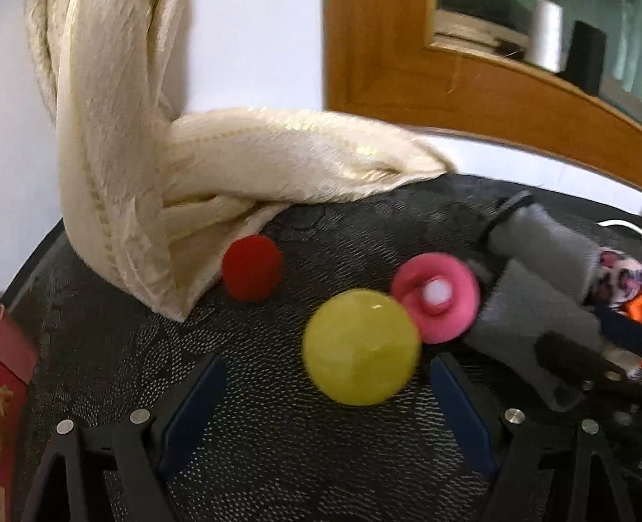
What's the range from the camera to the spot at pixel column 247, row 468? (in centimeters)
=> Approximately 11.2cm.
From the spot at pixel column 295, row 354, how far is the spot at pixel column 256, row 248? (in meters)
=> Approximately 0.067m.
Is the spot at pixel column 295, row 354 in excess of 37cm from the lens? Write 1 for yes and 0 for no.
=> 0
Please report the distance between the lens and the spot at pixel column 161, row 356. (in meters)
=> Approximately 0.157m.
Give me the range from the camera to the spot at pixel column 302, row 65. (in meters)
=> Approximately 0.276m.
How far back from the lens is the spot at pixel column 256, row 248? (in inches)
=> Approximately 6.9in.
